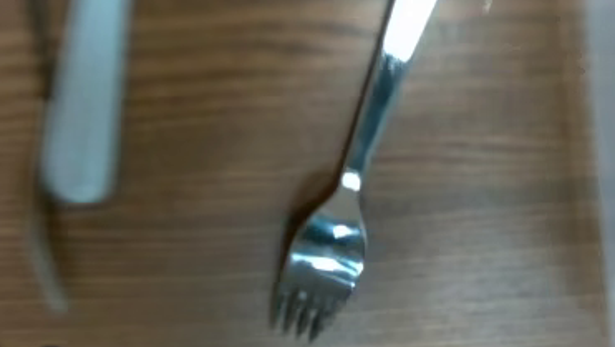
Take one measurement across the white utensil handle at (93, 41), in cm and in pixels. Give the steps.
Physical size ≈ 2.1 cm
Edges: (65, 38), (126, 45)
Size in pixels = √((126 − 65)² + (45 − 38)²) = 61 px
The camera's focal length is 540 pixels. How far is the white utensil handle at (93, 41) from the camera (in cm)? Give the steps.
Depth = focal length × physical size ÷ size in pixels = 540 × 2.1 ÷ 61 = 18.6 cm
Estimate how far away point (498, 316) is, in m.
0.216
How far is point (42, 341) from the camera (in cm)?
21.8
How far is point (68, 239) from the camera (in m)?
0.203
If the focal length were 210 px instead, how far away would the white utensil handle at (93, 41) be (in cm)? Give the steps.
Depth = focal length × physical size ÷ size in pixels = 210 × 2.1 ÷ 61 = 7.2 cm
